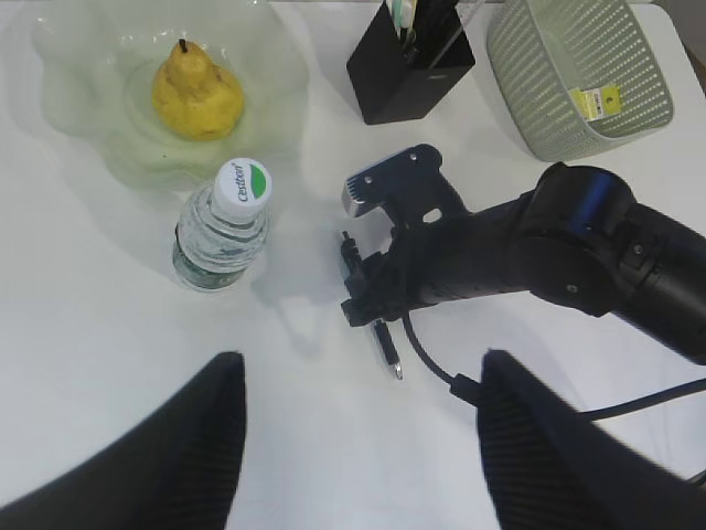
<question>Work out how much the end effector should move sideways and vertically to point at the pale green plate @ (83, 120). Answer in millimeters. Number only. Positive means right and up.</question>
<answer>[-218, +10]</answer>
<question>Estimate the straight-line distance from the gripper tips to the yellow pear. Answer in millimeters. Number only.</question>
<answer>376</answer>
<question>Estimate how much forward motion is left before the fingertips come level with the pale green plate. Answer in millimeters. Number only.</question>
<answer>336</answer>
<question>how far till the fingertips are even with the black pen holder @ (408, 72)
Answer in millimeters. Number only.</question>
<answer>404</answer>
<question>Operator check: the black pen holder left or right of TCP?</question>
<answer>right</answer>
